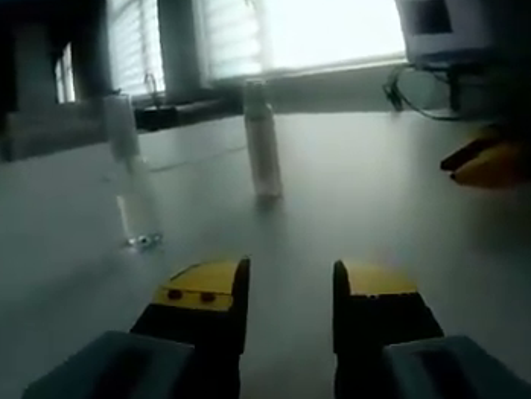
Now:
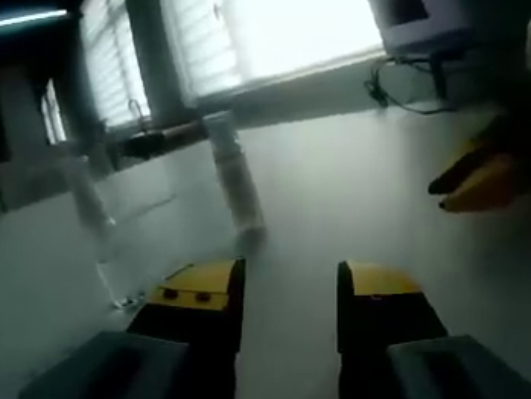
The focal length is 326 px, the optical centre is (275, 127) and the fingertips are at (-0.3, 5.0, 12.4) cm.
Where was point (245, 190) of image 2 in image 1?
[269, 153]
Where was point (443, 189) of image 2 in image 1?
[453, 166]
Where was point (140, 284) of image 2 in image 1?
[156, 230]
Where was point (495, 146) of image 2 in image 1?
[503, 137]
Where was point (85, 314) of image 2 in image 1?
[94, 253]
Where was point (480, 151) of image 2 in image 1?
[489, 139]
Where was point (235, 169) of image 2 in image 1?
[261, 131]
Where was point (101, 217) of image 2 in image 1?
[134, 151]
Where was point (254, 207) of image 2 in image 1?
[275, 172]
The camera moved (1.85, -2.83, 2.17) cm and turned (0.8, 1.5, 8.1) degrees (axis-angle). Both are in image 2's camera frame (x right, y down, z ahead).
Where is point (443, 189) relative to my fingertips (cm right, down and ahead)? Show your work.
Same point in image 1: (453, 166)
Lens distortion: too large to triangulate
Estimated depth ≈ 20.2 cm
Right of the camera ≈ 11.6 cm
Down from the camera ≈ 4.3 cm
From the fingertips = (right, down, depth) - fingertips = (11.6, 4.3, 20.2) - (-0.3, 5.0, 12.4) = (11.9, -0.7, 7.8) cm
Between the fingers? no
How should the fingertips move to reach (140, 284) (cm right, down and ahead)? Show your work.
Same point in image 1: (156, 230)
Lens distortion: too large to triangulate
Estimated depth ≈ 27.5 cm
Right of the camera ≈ -13.3 cm
Down from the camera ≈ 15.4 cm
From the fingertips = (right, down, depth) - fingertips = (-13.3, 15.4, 27.5) - (-0.3, 5.0, 12.4) = (-13.0, 10.4, 15.1) cm
Between the fingers? no
